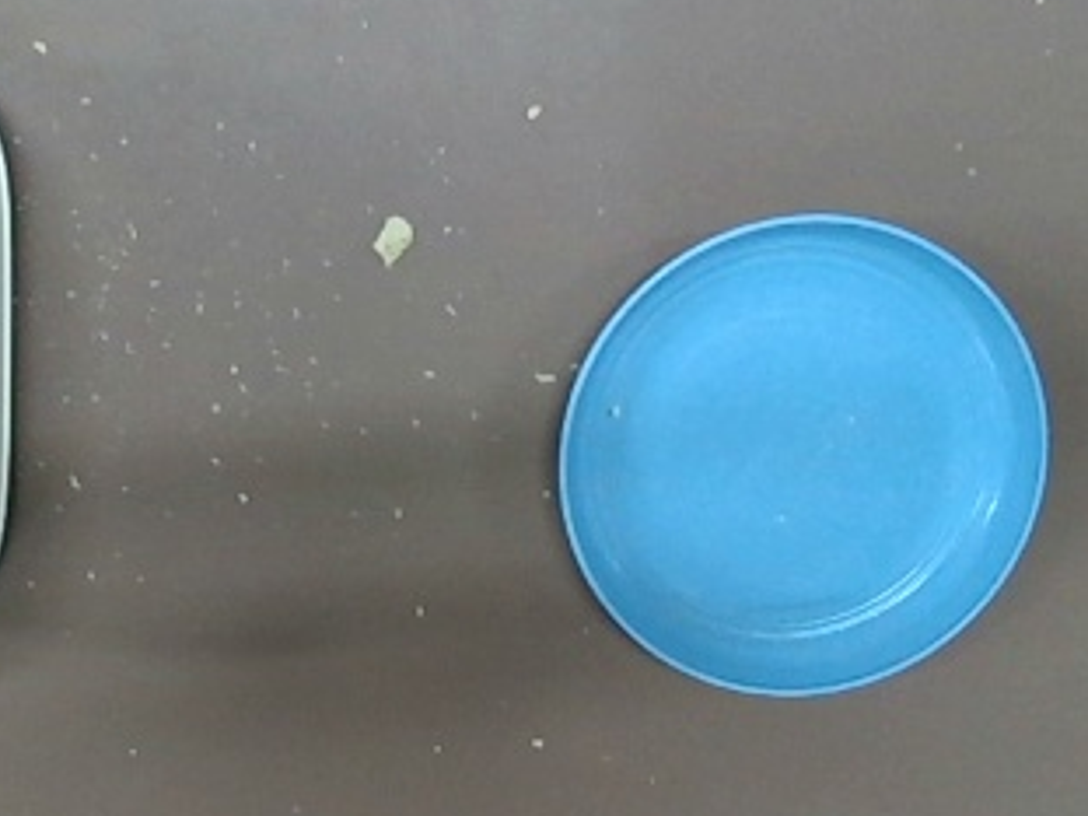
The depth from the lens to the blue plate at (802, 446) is 56cm.
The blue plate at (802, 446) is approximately 20cm in width.
